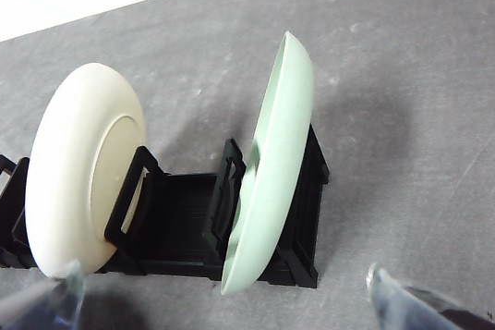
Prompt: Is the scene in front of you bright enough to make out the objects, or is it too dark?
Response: Bright enough

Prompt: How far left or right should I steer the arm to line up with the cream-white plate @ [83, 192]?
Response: 111 millimeters to the left

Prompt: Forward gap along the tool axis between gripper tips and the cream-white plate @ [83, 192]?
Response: Around 183 millimeters

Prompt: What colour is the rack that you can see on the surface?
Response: The rack is black.

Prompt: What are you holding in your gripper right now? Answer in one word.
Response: Nothing

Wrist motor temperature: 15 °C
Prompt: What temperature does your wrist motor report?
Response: 15 °C

